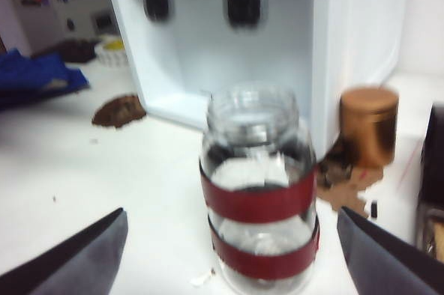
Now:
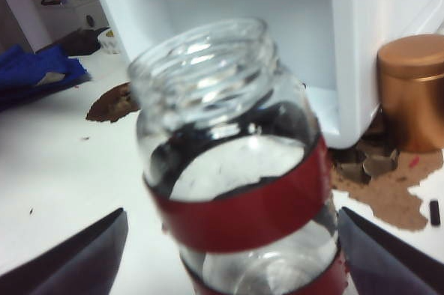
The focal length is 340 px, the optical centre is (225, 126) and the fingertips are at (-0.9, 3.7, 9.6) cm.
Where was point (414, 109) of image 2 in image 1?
[364, 138]
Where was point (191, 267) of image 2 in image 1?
[215, 229]
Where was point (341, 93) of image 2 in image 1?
[314, 123]
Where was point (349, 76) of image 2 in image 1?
[320, 111]
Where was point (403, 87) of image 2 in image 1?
[358, 122]
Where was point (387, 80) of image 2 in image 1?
[346, 116]
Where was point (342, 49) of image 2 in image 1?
[316, 92]
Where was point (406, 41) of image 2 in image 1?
[362, 90]
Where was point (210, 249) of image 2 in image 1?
[234, 219]
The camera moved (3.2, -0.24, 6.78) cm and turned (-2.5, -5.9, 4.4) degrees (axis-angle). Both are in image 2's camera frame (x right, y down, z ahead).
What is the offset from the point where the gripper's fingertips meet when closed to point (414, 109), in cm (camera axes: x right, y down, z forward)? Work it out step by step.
Match in image 1: (364, 138)
Lens distortion: small
With the camera's turn undone = (364, 138) rotated by (2.5, 5.9, -4.4) degrees = (407, 111)
Parallax in x = 407 - 414 = -7 px, too small to triangulate
Depth ≈ 21.8 cm
Right of the camera = (x - centre x) * depth / focal length = (414 - 225) * 21.8 / 340 = 12.1 cm
Down from the camera = (y - centre y) * depth / focal length = (109 - 126) * 21.8 / 340 = -1.1 cm
From the fingertips = (right, down, depth) - fingertips = (12.1, -1.1, 21.8) - (-0.9, 3.7, 9.6) = (13.0, -4.8, 12.2) cm
Between the fingers? no
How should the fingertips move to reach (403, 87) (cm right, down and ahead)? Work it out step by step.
Match in image 1: (358, 122)
Lens distortion: small
With the camera's turn undone = (358, 122) rotated by (2.5, 5.9, -4.4) degrees = (399, 95)
Parallax in y = 95 - 87 = 8 px, too small to triangulate
Depth ≈ 21.3 cm
Right of the camera = (x - centre x) * depth / focal length = (403 - 225) * 21.3 / 340 = 11.2 cm
Down from the camera = (y - centre y) * depth / focal length = (87 - 126) * 21.3 / 340 = -2.4 cm
From the fingertips = (right, down, depth) - fingertips = (11.2, -2.4, 21.3) - (-0.9, 3.7, 9.6) = (12.1, -6.1, 11.7) cm
Between the fingers? no
